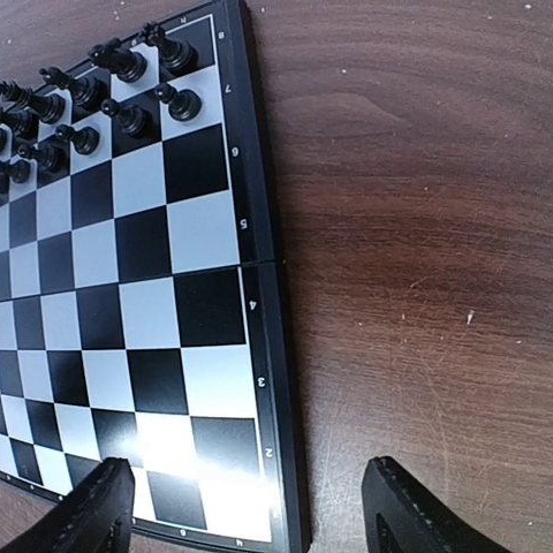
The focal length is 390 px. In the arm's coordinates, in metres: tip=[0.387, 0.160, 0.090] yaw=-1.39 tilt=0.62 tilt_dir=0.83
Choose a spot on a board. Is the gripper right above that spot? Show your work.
Board: pixel (119, 288)
Spot straight below the gripper: (317, 408)
Gap right in the picture ~ -0.091 m
Gap up in the picture ~ 0.054 m
Picture right, in the arm's axes = (cos(yaw), sin(yaw)) = (cos(-1.39), sin(-1.39)) = (0.180, -0.984)
Picture up, in the arm's axes = (-sin(yaw), cos(yaw)) = (0.984, 0.180)
Move = gap right * picture right + gap up * picture up = -0.091 * (0.180, -0.984) + 0.054 * (0.984, 0.180) = (0.037, 0.099) m
New position = tip + move = (0.387, 0.160) + (0.037, 0.099) = (0.424, 0.259) m
Length of the move = sqrt(0.037**2 + 0.099**2) = 0.106 m
Lined up (within 0.02 m)? 0.106 >= 0.02, so no
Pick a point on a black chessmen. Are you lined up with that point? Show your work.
Black chessmen: pixel (47, 106)
Spot straight below the gripper: (317, 408)
Gap right in the picture ~ -0.142 m
Gap up in the picture ~ 0.162 m
Picture right, in the arm's axes = (cos(yaw), sin(yaw)) = (cos(-1.39), sin(-1.39)) = (0.180, -0.984)
Picture up, in the arm's axes = (-sin(yaw), cos(yaw)) = (0.984, 0.180)
Move = gap right * picture right + gap up * picture up = -0.142 * (0.180, -0.984) + 0.162 * (0.984, 0.180) = (0.134, 0.169) m
New position = tip + move = (0.387, 0.160) + (0.134, 0.169) = (0.521, 0.329) m
Length of the move = sqrt(0.134**2 + 0.169**2) = 0.216 m
Lined up (within 0.02 m)? 0.216 >= 0.02, so no
